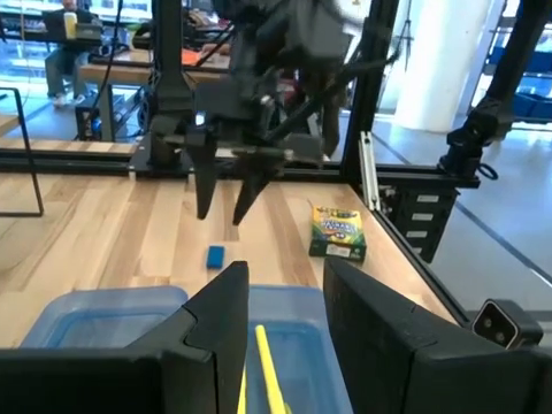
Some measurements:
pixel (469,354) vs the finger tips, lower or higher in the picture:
lower
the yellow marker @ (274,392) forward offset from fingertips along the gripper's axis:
140 millimetres
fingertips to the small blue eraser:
384 millimetres
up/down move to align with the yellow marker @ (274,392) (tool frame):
190 millimetres down
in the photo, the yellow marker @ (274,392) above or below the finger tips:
below
